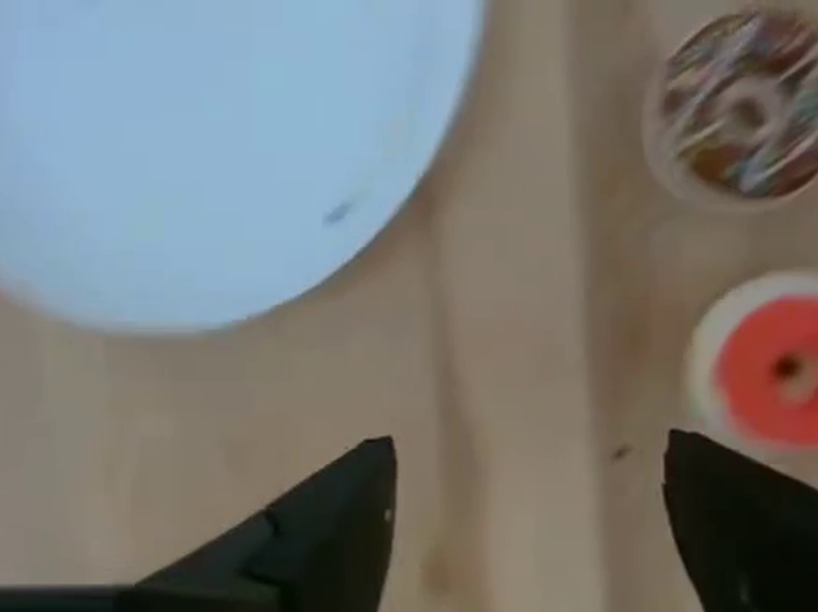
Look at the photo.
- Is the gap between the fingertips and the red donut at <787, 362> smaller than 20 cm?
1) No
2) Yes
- 2
